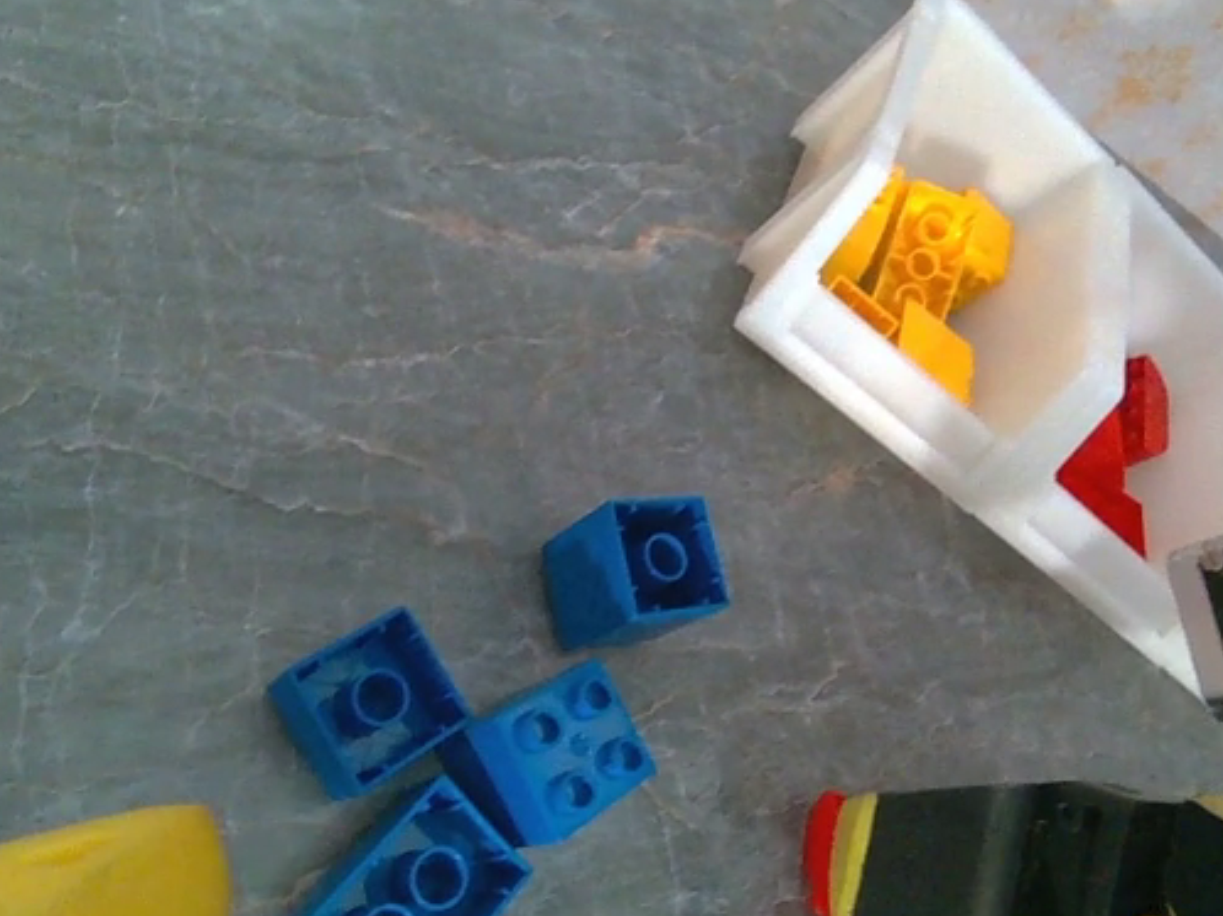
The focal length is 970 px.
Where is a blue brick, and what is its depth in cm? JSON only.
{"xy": [372, 701], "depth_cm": 22.2}
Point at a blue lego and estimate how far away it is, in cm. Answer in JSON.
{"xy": [399, 914], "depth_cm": 20.6}
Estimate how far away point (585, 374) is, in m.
0.314
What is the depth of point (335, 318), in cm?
27.0
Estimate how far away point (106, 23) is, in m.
0.261
